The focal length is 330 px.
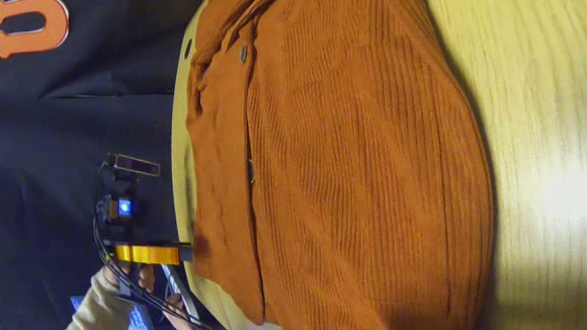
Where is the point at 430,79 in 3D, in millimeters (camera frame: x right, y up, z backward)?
(55, 42, -124)

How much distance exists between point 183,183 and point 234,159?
377mm

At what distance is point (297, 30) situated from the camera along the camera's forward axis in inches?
8.78

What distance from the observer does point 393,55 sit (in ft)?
0.466

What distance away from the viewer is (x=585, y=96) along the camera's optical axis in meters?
0.073

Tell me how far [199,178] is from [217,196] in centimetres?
9.8

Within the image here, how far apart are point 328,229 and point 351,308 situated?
51 mm

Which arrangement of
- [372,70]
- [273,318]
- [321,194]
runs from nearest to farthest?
1. [372,70]
2. [321,194]
3. [273,318]

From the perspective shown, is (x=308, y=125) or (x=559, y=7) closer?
(x=559, y=7)

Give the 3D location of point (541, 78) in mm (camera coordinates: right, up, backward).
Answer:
(84, 39, -87)

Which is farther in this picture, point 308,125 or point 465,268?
point 308,125

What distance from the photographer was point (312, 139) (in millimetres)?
195

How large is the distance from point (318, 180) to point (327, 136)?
1.13 inches

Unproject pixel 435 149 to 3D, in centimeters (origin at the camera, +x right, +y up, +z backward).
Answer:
(5.6, 0.8, -12.0)

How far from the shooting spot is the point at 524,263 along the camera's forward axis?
0.090m

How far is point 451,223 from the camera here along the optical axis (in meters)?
0.111

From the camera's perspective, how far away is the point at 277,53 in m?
0.244

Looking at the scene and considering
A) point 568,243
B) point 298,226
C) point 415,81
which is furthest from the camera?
point 298,226

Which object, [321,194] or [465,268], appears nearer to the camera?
[465,268]

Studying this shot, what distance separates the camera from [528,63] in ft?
0.301

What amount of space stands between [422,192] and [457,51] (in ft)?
0.237

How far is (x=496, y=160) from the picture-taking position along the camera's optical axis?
103mm

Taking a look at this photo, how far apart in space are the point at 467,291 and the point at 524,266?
25 millimetres
